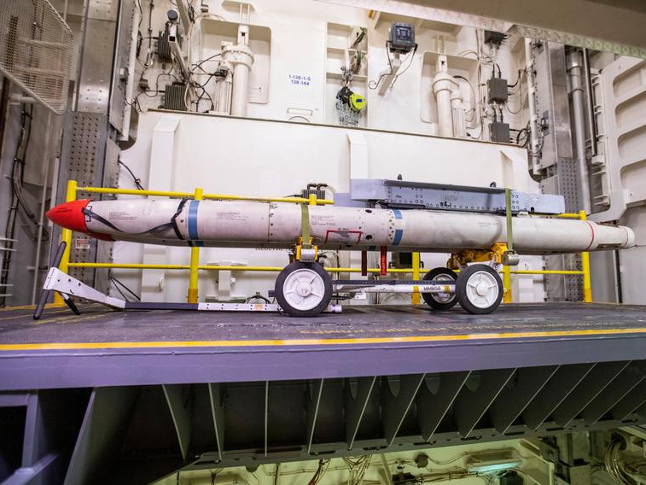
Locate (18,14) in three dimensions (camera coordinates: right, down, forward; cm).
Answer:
(-260, -196, 299)

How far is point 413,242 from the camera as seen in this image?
2.82m

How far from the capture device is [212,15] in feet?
18.4

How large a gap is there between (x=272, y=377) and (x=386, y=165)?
4.06 m

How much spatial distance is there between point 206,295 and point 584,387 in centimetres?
391

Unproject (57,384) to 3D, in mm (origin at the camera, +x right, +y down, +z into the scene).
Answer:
(-974, 526, 1274)

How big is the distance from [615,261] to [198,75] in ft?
24.4

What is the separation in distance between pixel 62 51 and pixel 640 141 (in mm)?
7325

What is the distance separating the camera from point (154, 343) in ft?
4.50

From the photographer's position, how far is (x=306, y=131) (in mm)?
4752

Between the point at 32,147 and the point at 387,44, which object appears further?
the point at 387,44

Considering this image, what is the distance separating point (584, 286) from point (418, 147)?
3067 millimetres

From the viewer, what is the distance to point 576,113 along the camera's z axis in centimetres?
513

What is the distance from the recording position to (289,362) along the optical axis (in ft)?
4.57

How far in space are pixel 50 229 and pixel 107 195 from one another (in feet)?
2.74

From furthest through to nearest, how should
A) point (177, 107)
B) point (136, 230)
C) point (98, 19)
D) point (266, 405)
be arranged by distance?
point (177, 107), point (98, 19), point (136, 230), point (266, 405)

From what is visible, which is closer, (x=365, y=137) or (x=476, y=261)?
(x=476, y=261)

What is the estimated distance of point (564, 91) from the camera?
5.20 metres

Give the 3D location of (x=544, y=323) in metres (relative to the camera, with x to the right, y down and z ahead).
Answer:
(1.44, 0.52, 2.00)

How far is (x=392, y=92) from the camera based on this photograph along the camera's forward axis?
6.02 metres

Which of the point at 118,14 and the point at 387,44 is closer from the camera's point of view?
the point at 118,14

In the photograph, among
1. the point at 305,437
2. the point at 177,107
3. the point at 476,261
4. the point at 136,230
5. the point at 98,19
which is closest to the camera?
the point at 305,437

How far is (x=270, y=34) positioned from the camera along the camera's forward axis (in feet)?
19.0
